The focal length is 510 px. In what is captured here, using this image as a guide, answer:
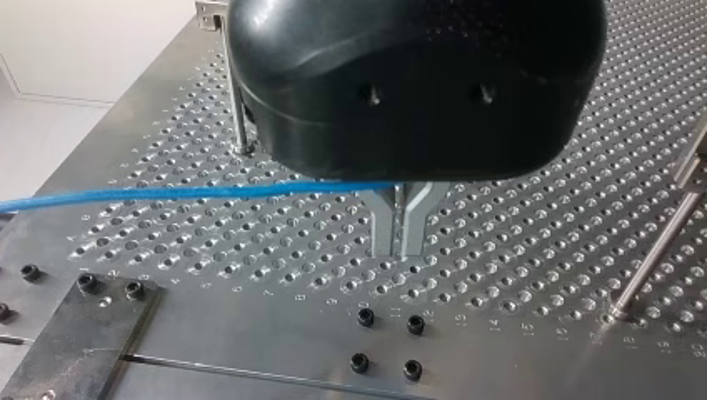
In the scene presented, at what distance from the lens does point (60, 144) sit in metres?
1.572

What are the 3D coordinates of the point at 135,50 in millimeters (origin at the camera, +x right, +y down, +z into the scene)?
(-676, -490, 1555)

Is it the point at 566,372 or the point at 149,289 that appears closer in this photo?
the point at 566,372

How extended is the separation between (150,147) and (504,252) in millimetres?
293

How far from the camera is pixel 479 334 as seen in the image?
0.995ft

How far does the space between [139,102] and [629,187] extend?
43.2cm

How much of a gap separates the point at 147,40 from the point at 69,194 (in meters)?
1.320

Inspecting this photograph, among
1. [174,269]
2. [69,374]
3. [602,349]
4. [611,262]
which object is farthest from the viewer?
[611,262]

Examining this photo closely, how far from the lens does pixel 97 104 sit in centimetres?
171.0

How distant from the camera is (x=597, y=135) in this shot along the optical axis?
18.18 inches

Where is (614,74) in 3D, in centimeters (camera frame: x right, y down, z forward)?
(27.6, -14.8, 54.8)

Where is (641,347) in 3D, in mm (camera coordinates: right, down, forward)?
(168, 81, 301)

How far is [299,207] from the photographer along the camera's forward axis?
0.377 meters

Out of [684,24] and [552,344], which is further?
[684,24]

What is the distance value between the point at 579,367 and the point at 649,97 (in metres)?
0.348

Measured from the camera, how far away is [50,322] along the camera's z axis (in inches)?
11.46

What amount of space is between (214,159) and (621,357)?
324mm

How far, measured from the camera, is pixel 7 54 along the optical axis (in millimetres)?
1615

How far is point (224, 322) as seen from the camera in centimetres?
30.2

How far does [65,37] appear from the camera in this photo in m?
1.548

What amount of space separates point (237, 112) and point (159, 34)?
1.290 metres

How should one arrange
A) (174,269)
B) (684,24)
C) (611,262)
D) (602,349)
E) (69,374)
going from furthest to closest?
(684,24)
(611,262)
(174,269)
(602,349)
(69,374)

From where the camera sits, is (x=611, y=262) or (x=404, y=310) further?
(x=611, y=262)
